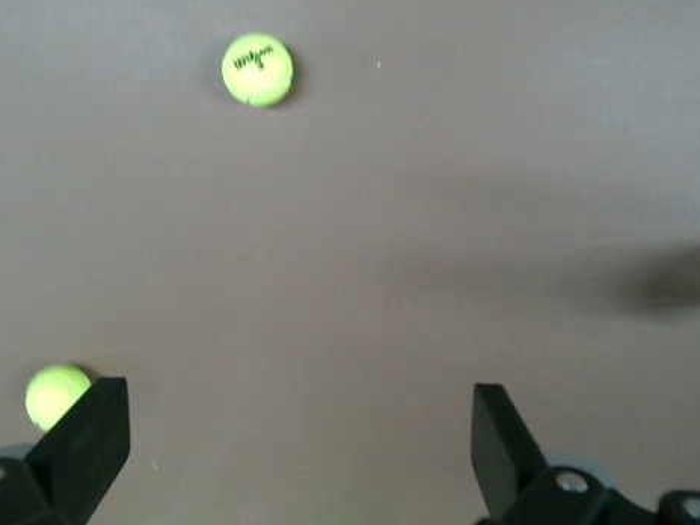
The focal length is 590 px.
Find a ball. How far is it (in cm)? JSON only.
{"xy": [258, 64], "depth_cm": 55.1}
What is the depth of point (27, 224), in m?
0.638
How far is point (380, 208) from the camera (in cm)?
63.4
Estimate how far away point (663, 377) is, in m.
0.667
